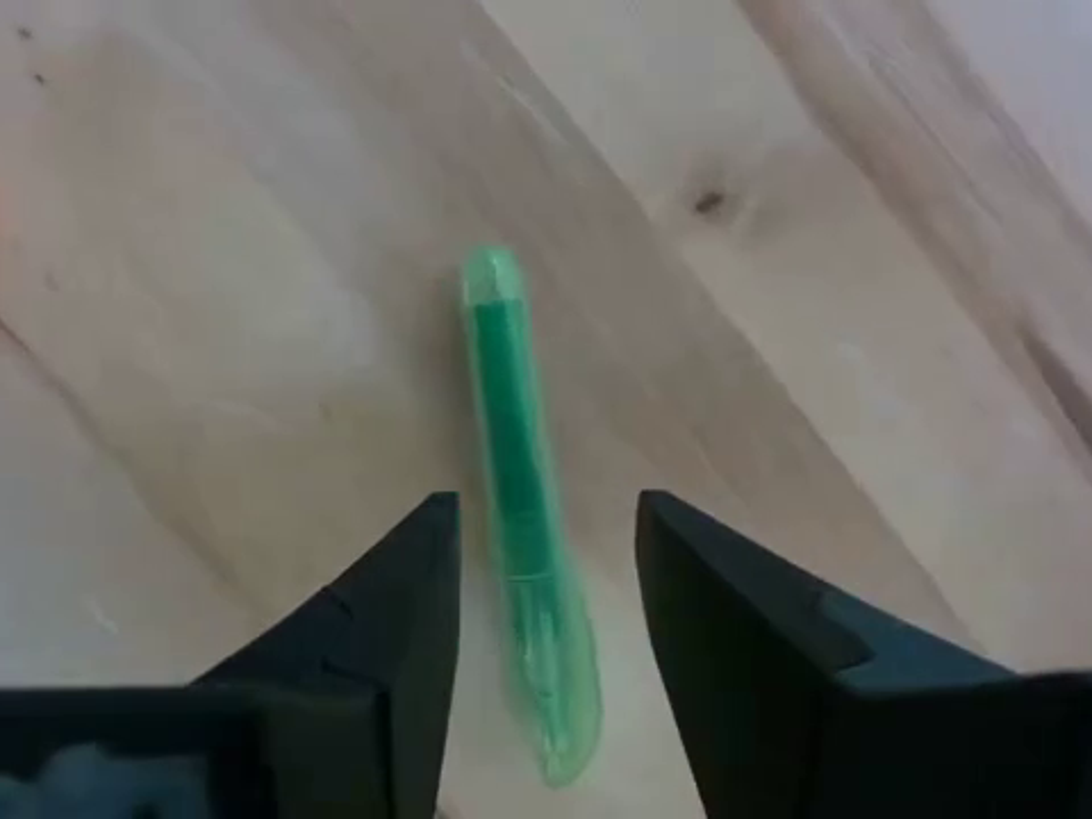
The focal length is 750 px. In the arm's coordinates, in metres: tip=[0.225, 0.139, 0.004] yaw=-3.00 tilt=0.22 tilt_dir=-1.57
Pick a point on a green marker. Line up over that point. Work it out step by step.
Green marker: pixel (553, 651)
Going straight down, the gripper lands at: (555, 508)
Offset right in the picture ~ 0.000 m
Offset up in the picture ~ -0.023 m
Picture right, in the arm's axes = (cos(yaw), sin(yaw)) = (cos(-3.00), sin(-3.00)) = (-0.990, -0.141)
Picture up, in the arm's axes = (-sin(yaw), cos(yaw)) = (0.141, -0.990)
Move = offset right * picture right + offset up * picture up = 0.000 * (-0.990, -0.141) + (-0.023) * (0.141, -0.990) = (-0.003, 0.023) m
Target = tip + move = (0.225, 0.139) + (-0.003, 0.023) = (0.222, 0.162) m
Length of the move = sqrt((-0.003)**2 + 0.023**2) = 0.023 m
Lined up before the move (within 0.02 m)? 0.023 >= 0.02, so no
